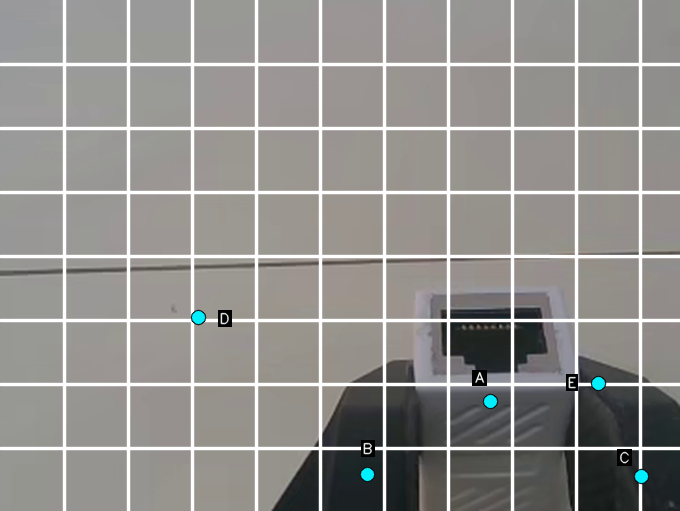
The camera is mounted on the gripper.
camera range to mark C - 6.3 cm.
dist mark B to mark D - 7.8 cm.
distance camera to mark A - 8.6 cm.
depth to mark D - 13.9 cm.
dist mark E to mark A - 1.3 cm.
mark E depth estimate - 8.1 cm.
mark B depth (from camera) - 6.7 cm.
